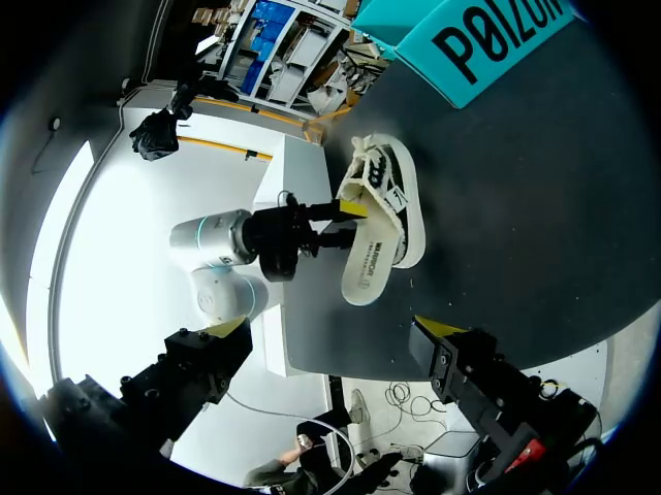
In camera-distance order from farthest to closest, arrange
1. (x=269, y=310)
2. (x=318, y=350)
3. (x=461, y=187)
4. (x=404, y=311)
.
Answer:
(x=269, y=310) → (x=318, y=350) → (x=404, y=311) → (x=461, y=187)

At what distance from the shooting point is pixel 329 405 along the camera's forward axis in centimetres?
152.7

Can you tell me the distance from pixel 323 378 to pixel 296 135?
2.448 metres

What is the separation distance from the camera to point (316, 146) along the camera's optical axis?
65.9 cm

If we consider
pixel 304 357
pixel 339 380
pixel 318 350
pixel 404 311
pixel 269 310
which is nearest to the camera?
pixel 404 311

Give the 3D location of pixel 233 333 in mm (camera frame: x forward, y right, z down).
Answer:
(92, -48, 43)

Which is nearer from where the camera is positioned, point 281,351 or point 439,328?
point 439,328

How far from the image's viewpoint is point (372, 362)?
364 mm

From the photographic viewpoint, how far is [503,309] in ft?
0.628

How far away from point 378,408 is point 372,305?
4.509 ft

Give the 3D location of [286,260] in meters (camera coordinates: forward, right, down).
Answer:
(0.309, -0.067, 0.021)

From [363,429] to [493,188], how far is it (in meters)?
1.887

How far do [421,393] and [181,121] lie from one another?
291.1cm

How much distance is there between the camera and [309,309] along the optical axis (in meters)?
0.606

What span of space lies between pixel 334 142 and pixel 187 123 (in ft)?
6.219

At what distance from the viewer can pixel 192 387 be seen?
0.174 feet

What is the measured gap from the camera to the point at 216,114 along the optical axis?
1680 mm

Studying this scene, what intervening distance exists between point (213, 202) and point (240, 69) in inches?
72.90

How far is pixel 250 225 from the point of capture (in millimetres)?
330

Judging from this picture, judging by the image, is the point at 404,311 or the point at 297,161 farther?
the point at 297,161

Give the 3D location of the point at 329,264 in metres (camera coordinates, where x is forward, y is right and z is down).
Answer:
(0.542, -0.008, 0.047)

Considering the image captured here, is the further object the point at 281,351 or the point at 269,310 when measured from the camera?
the point at 269,310

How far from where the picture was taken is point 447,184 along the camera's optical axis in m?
0.284
